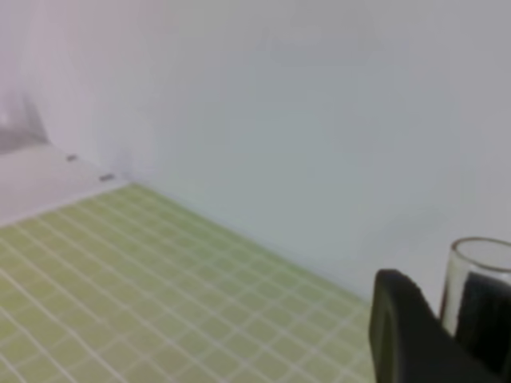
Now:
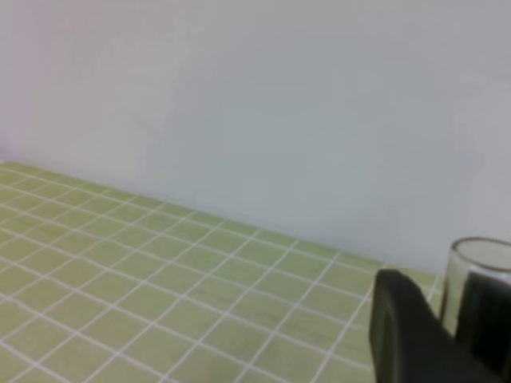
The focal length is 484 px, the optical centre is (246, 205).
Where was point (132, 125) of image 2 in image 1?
[233, 183]
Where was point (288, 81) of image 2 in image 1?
[347, 185]
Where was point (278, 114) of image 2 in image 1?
[337, 202]
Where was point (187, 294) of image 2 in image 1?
[259, 313]
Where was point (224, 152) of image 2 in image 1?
[295, 217]
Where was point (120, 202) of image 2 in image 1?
[214, 233]
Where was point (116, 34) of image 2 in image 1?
[235, 124]
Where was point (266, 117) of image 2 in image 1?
[328, 202]
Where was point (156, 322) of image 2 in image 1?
[239, 327]
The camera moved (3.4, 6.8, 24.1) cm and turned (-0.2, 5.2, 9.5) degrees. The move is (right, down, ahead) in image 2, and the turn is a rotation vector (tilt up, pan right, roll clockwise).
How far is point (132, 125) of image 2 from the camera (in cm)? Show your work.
Match in image 1: (233, 183)
Lens distortion: small
Corrected for the turn = (233, 183) rotated by (0.2, -5.2, -9.5) degrees = (185, 187)
Shift in y = 187 − 125 = 62 px
Pixels from centre = 187 − 205 = -18 px
Depth = (focal length × move down − pixels from centre × move ahead) / shift = (484 × 6.8 − (-18) × 24.1) / 62 = (3291.2 − (-433.8)) / 62 = 3725 / 62 = 60.1 cm
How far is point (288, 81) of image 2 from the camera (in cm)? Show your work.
Match in image 1: (347, 185)
Lens distortion: small
Corrected for the turn = (347, 185) rotated by (0.2, -5.2, -9.5) degrees = (297, 171)
Shift in y = 171 − 81 = 90 px
Pixels from centre = 171 − 205 = -34 px
Depth = (focal length × move down − pixels from centre × move ahead) / shift = (484 × 6.8 − (-34) × 24.1) / 90 = (3291.2 − (-819.4)) / 90 = 4110.6 / 90 = 45.7 cm
